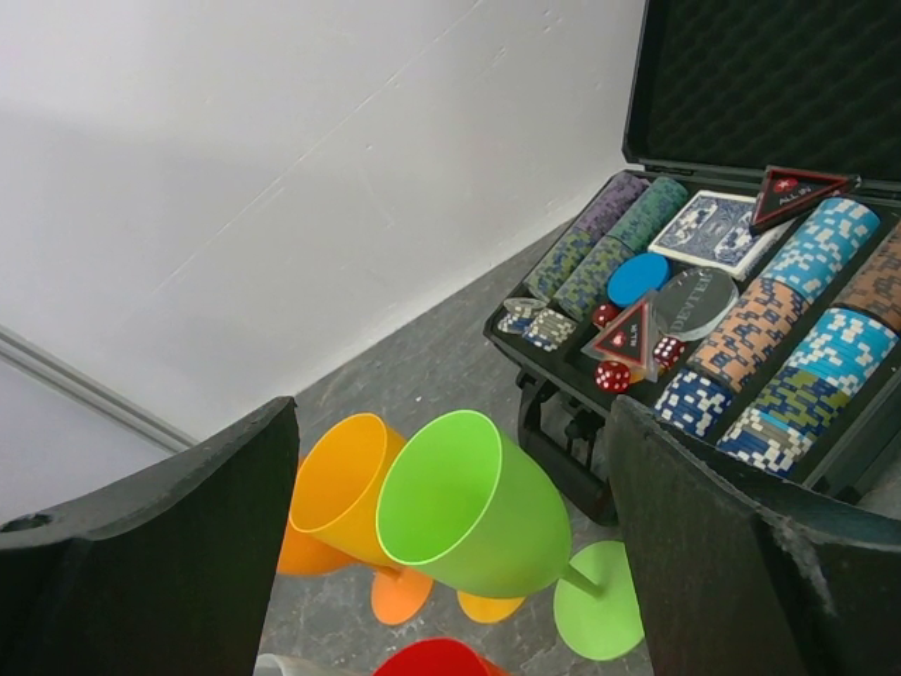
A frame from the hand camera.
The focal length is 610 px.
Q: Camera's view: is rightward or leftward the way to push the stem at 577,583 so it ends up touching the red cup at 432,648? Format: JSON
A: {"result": "leftward"}
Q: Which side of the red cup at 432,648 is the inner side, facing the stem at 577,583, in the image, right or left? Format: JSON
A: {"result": "right"}
